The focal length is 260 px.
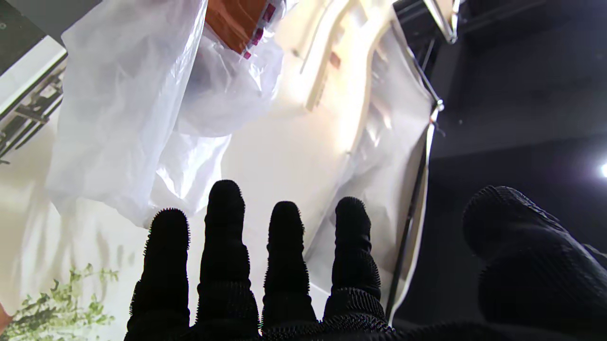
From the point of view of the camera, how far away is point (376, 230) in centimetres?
77.9

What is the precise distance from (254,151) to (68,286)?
361 mm

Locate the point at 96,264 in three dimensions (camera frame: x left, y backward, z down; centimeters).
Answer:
(29.1, -37.6, 13.5)

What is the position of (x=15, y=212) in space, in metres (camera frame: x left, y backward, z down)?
(0.371, -0.337, 0.054)

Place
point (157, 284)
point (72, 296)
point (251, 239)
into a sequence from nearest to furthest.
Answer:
point (157, 284)
point (72, 296)
point (251, 239)

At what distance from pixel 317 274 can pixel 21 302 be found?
53.1 centimetres

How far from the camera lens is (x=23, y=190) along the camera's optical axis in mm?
344

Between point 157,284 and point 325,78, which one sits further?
point 325,78

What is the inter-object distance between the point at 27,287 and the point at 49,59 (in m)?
0.33

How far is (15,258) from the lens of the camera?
32.9 centimetres

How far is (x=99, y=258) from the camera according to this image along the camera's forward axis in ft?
1.25

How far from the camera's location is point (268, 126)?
57.5 cm

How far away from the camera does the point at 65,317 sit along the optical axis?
1.143ft

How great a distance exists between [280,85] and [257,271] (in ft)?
1.37

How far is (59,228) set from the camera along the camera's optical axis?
1.178 feet

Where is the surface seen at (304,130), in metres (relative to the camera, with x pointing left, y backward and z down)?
(-0.021, -0.631, -0.102)

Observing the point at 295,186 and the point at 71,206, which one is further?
the point at 295,186

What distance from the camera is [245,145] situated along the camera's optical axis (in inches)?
21.20

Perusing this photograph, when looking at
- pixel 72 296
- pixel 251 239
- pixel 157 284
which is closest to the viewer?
pixel 157 284

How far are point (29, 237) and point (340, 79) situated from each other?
0.72m

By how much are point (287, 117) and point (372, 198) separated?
1.227 feet

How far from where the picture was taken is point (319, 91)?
68.3cm

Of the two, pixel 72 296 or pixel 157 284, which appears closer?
pixel 157 284
